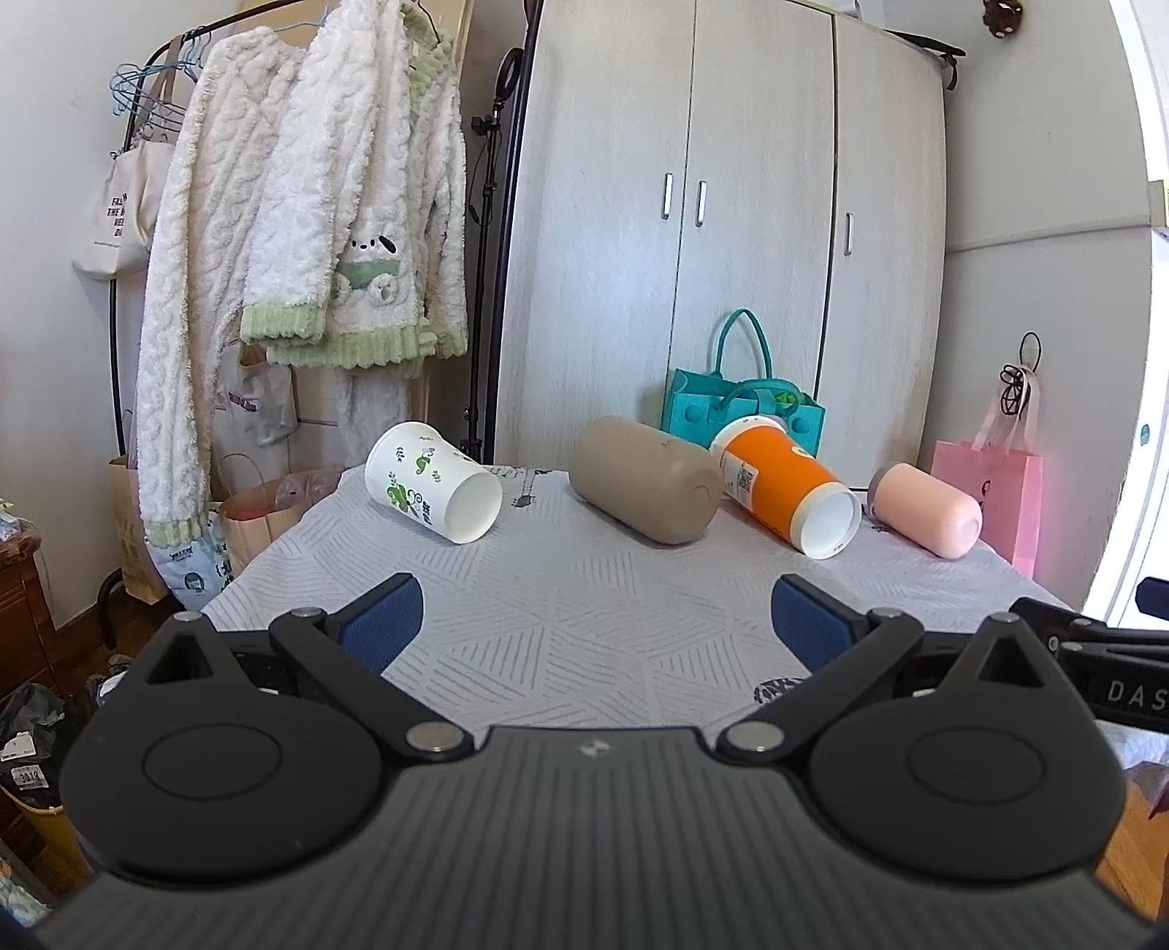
[request] Suppose the orange paper cup gets flicked horizontally so it leaves the picture as soon as possible. Does it go right or left?
[reply] Right.
[request] To approach the orange paper cup, should a gripper at the image's centre head left or right in the picture?
[reply] Right.
[request] To push the pink bottle located at (928, 507) off the nearer of the photo's left and right edges, which side of it do I poke, right or left?
[reply] Left.
[request] If a crop box centered on the pink bottle located at (928, 507) were slid until it was centered on the tan bottle located at (647, 479), would it slide right or left?
[reply] Left.
